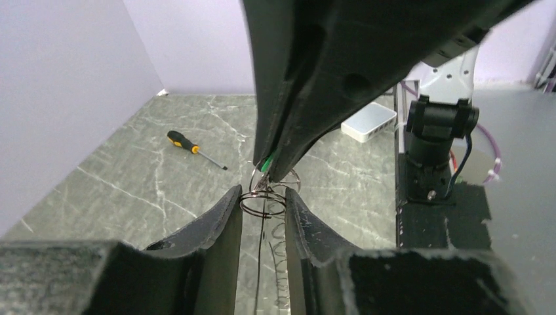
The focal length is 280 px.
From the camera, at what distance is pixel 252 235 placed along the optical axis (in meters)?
0.45

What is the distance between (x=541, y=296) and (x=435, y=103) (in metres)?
0.26

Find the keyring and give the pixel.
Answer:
[264,214]

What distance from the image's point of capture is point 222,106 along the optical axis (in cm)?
76.7

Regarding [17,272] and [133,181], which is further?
[133,181]

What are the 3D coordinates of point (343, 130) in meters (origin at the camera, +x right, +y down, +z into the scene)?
(0.140, -0.061, 0.598)

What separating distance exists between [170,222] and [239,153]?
197mm

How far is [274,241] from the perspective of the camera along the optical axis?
1.425ft

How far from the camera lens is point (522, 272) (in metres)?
0.34

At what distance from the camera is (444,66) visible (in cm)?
35.5

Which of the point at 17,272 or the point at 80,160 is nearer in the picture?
the point at 17,272

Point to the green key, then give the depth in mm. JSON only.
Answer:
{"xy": [265, 166], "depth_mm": 127}

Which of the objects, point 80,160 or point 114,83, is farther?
point 114,83

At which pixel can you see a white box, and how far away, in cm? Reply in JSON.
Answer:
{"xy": [369, 121], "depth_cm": 58.5}

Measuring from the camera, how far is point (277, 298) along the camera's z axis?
37.1 centimetres

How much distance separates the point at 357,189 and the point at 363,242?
0.10 meters

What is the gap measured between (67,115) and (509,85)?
1005mm

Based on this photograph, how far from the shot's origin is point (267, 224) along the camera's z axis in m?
0.46

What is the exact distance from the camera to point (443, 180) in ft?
1.49

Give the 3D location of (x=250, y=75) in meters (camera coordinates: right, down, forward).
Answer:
(-0.076, -0.241, 0.810)
